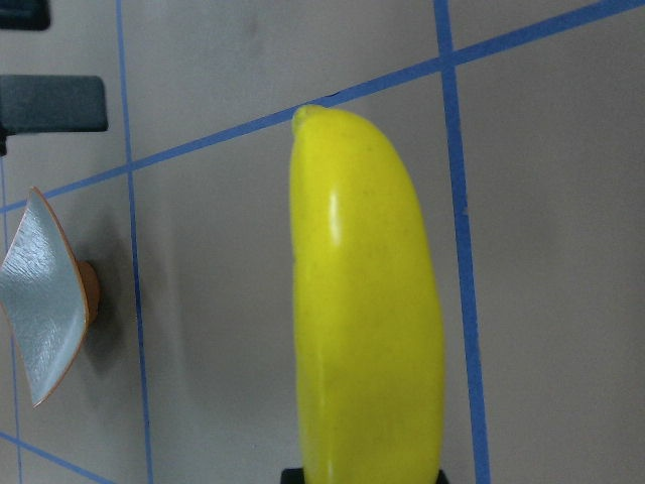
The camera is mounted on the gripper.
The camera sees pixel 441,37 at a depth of 31.8 cm.
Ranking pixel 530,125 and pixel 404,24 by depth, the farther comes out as pixel 404,24.
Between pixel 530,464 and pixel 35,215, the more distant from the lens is pixel 35,215.
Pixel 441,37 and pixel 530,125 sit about 8.8 cm from each other.
